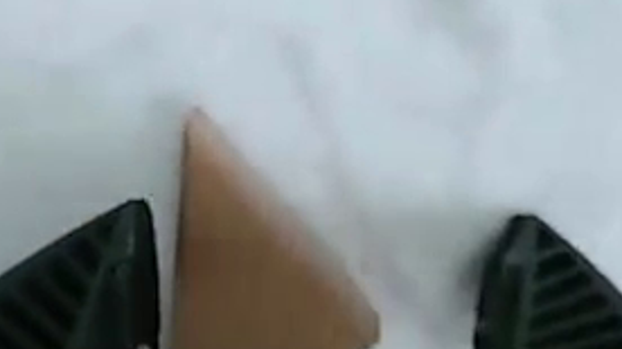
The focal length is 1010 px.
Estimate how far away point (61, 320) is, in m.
0.11
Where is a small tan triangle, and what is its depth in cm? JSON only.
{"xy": [249, 309], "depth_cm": 13.2}
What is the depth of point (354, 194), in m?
0.13
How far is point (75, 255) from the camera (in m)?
0.12
